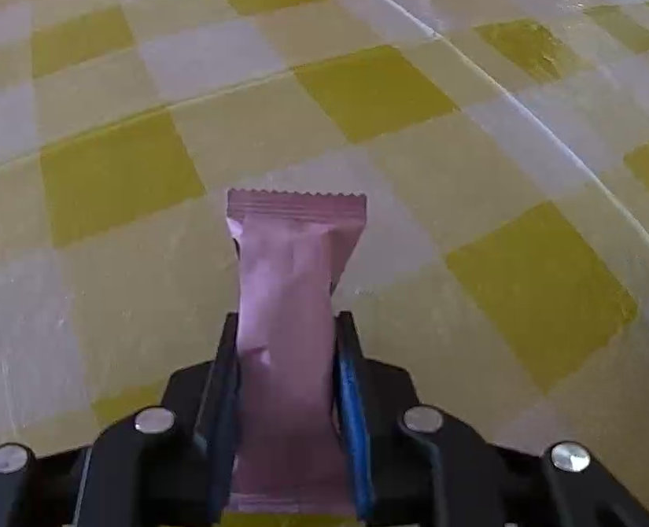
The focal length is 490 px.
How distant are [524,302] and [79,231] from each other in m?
0.15

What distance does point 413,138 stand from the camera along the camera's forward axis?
181mm

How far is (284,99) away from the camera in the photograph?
0.19 m

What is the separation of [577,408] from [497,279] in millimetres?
49

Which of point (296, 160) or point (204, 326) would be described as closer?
point (204, 326)

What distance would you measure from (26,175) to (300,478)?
0.15 meters

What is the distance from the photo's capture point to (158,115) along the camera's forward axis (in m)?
0.18

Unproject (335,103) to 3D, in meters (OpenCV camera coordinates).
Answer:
(0.005, -0.065, 0.190)

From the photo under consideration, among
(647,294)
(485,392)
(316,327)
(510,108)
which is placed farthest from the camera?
(510,108)

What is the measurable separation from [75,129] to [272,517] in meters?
0.16

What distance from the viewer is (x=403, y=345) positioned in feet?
0.44

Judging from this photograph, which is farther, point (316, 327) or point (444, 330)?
point (444, 330)

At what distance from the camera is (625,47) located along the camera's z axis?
0.25 metres

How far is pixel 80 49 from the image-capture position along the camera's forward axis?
206 millimetres

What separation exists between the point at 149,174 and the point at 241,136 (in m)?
0.04

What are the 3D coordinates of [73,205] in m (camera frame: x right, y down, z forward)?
(-0.087, -0.019, 0.152)

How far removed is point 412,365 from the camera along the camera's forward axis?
13.2 centimetres

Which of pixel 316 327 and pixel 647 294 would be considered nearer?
pixel 316 327

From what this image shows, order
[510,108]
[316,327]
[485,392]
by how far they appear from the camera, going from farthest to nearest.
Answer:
[510,108]
[485,392]
[316,327]

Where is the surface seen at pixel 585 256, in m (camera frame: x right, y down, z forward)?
(0.093, 0.000, 0.156)

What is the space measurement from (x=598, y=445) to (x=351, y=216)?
0.10 m

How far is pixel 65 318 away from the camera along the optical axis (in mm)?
130

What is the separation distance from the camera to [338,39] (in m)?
0.22
